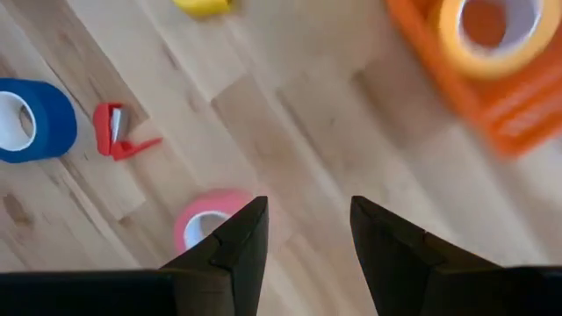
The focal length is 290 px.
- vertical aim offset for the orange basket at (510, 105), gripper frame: Up by 0.024 m.
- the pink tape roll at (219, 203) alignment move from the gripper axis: Left by 0.060 m / down by 0.049 m.
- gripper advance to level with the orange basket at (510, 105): 0.084 m.
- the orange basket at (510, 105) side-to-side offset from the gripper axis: Right by 0.131 m.
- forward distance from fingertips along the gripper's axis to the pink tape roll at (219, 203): 0.089 m.
